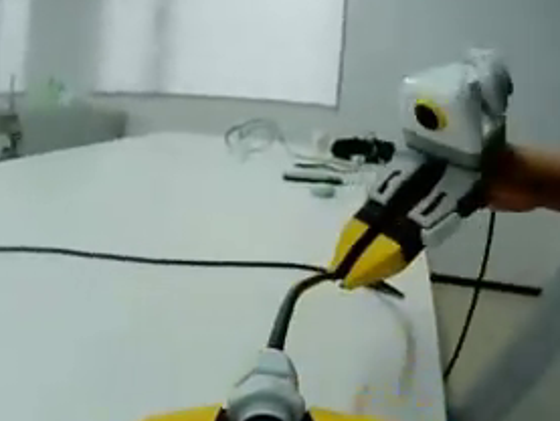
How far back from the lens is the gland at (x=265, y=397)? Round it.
About 0.1 m
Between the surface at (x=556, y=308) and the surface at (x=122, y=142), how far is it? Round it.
About 1.7 m
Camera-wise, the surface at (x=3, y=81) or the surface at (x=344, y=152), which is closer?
The surface at (x=344, y=152)
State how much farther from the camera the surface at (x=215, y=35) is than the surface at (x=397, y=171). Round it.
About 2.1 m
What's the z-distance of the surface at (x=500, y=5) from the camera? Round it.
About 2.0 m
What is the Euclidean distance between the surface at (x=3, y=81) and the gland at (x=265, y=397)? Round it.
About 3.9 m
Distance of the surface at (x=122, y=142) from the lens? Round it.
About 1.7 m
